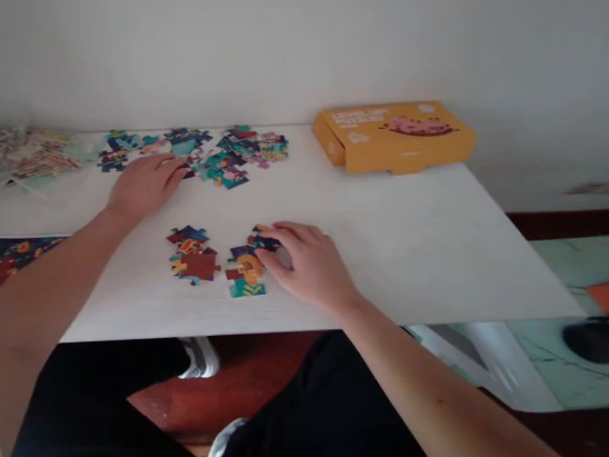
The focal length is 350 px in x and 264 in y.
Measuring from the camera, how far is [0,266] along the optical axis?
0.413 m

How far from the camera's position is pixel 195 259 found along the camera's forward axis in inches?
18.66

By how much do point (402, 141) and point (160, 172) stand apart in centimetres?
40.2

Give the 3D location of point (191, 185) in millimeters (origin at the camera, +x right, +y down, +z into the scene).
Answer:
(-182, -90, 541)

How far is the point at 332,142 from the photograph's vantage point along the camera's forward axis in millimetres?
599

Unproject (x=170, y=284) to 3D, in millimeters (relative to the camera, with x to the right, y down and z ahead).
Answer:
(-176, 98, 456)

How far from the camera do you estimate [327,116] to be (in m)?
0.605

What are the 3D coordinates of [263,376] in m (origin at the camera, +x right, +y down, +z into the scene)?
(-0.132, 0.520, 1.093)

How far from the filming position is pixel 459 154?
66.2 cm

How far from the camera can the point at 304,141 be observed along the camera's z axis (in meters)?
0.638

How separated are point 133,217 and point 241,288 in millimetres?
188

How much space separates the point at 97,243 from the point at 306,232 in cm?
26.7

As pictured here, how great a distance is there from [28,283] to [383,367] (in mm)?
358

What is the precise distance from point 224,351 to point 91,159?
851 mm

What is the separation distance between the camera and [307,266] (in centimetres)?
45.8

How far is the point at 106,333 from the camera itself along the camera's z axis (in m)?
0.416

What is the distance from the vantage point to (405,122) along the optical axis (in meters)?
0.627

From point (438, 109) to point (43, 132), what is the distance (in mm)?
724
